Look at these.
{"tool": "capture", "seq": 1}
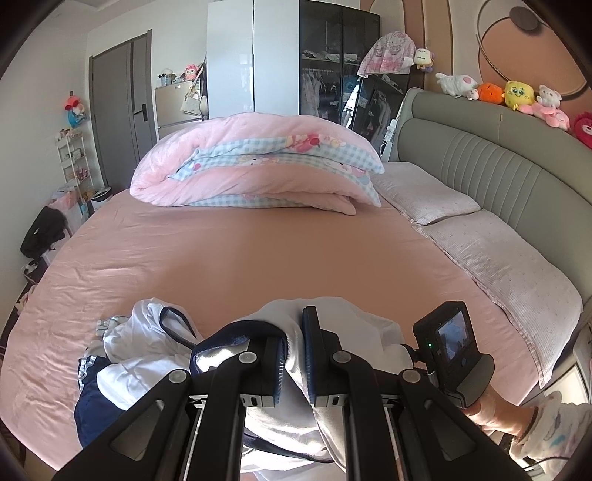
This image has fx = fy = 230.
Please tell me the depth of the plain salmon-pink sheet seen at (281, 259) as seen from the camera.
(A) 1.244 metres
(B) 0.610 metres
B
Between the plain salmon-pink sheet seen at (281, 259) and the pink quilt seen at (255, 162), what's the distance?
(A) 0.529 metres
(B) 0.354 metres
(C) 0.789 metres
B
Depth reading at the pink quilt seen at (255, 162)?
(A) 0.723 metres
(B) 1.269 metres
A
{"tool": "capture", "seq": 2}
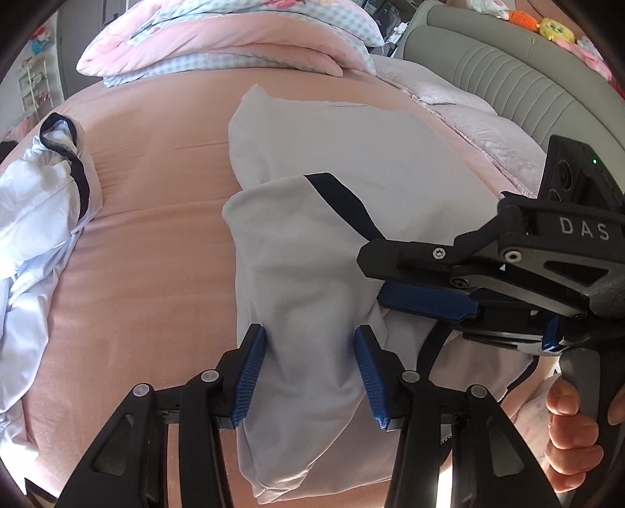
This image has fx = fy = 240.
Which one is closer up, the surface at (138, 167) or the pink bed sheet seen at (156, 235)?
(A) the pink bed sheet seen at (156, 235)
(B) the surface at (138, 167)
A
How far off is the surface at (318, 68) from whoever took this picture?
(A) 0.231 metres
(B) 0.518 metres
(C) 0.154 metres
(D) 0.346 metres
B
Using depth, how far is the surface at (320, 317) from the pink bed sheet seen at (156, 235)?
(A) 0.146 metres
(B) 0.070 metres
A
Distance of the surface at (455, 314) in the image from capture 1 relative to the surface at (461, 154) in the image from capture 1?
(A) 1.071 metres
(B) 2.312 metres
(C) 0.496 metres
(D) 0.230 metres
A
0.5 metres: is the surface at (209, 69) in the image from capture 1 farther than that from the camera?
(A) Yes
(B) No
A
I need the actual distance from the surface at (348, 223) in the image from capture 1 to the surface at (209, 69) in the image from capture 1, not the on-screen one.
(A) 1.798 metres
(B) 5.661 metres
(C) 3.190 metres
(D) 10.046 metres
A
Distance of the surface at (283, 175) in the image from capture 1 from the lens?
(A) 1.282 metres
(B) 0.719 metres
B
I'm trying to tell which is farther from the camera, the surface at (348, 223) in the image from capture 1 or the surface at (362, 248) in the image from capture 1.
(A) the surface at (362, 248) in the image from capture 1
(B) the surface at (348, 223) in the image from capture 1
B
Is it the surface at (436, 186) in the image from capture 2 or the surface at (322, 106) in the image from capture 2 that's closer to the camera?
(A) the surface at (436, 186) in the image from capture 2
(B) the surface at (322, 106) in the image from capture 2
A
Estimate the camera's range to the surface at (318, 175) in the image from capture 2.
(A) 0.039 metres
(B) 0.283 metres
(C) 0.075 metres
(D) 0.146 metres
D
